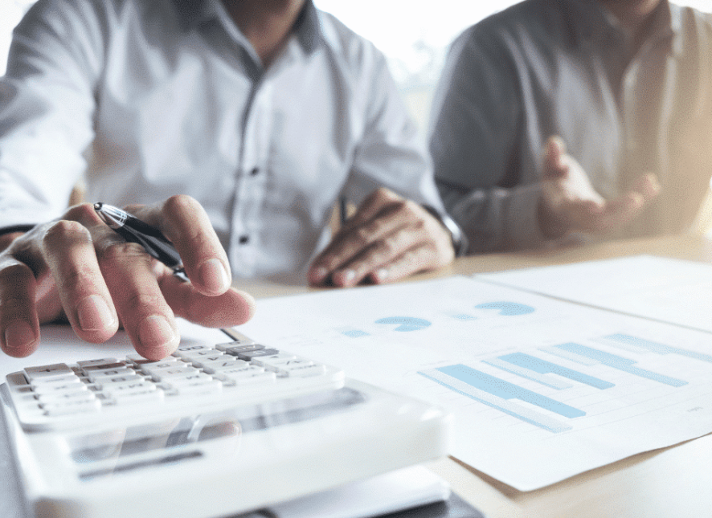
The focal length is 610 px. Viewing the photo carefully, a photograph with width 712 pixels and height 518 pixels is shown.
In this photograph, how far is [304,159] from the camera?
1089mm

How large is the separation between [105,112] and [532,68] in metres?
1.11

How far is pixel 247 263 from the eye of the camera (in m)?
1.06

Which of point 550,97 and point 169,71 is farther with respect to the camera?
point 550,97

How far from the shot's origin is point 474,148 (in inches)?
62.4

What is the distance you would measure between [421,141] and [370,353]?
842 mm

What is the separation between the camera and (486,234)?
1363mm

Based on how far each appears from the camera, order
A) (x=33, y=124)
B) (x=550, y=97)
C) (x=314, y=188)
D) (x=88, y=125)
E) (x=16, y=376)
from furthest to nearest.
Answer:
1. (x=550, y=97)
2. (x=314, y=188)
3. (x=88, y=125)
4. (x=33, y=124)
5. (x=16, y=376)

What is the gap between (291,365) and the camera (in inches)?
11.5

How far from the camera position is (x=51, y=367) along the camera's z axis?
305 mm

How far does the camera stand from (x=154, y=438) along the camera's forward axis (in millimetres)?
211

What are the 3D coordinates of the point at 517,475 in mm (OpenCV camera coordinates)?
(68, 90, 251)

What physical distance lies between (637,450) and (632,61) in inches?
65.7

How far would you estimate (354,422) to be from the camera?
22 centimetres

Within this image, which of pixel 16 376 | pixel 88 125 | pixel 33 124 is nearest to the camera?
pixel 16 376

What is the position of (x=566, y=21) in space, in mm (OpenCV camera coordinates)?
(569, -643, 1645)

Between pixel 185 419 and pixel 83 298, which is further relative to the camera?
pixel 83 298

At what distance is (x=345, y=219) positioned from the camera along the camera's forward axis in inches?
48.5

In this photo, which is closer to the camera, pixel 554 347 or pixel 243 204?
pixel 554 347

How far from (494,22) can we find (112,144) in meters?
1.07

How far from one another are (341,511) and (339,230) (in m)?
0.60

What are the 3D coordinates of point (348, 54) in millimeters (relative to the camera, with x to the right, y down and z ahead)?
(-14, -386, 1150)

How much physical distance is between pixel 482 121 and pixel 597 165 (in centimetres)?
38
